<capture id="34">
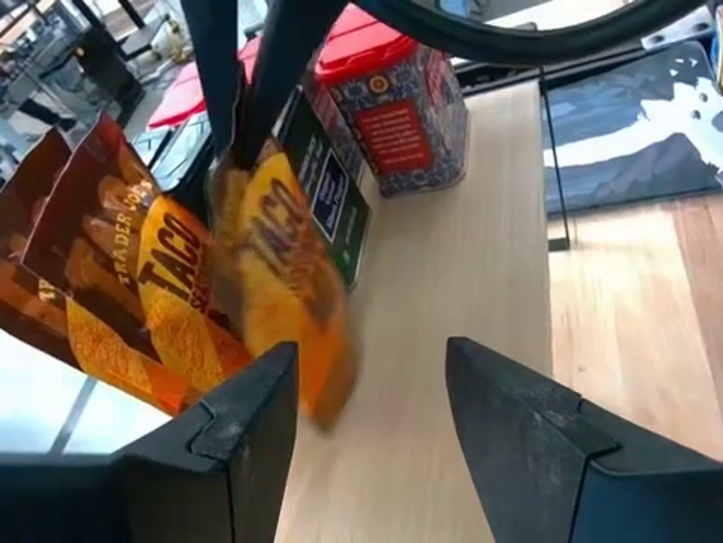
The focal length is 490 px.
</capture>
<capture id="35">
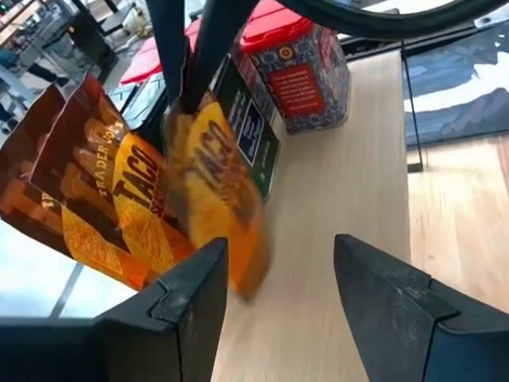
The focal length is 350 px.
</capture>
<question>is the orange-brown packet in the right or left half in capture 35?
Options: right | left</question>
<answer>left</answer>
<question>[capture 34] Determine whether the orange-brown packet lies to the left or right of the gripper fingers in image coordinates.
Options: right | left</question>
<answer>left</answer>
